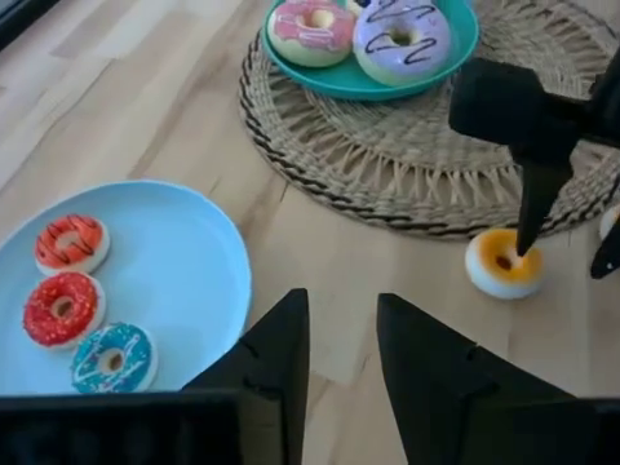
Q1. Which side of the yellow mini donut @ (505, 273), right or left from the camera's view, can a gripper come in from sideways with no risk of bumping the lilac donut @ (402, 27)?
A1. right

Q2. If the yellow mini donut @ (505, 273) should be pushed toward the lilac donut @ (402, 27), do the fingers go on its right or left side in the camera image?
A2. right

